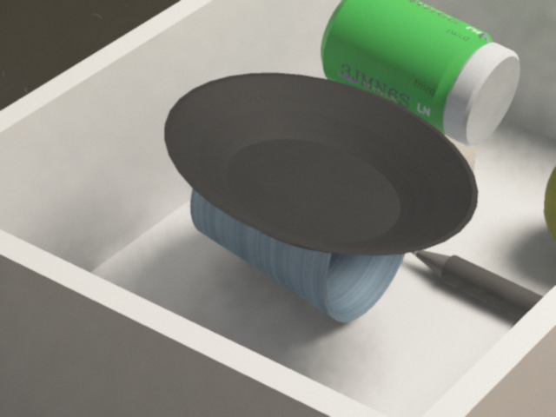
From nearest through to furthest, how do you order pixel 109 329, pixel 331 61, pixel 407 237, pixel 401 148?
1. pixel 109 329
2. pixel 407 237
3. pixel 401 148
4. pixel 331 61

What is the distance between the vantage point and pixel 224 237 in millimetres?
940

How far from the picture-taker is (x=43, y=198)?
3.009 feet

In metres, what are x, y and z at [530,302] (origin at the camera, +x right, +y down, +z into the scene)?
(0.129, 0.048, 0.927)

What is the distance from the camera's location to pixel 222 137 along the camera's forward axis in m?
0.88

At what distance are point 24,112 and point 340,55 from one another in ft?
0.60

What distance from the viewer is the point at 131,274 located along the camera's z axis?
38.26 inches

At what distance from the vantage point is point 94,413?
805mm

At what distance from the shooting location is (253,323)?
3.076 ft

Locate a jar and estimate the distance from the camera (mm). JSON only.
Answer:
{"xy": [422, 64], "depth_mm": 949}

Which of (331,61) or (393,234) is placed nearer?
(393,234)

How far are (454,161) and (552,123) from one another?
0.664 feet

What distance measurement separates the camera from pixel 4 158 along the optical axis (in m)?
0.88

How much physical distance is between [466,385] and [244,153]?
21.2 cm

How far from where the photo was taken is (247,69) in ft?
3.38

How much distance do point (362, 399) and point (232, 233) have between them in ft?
0.37

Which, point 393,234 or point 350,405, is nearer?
point 350,405

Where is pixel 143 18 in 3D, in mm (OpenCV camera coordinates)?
(-89, -126, 1206)
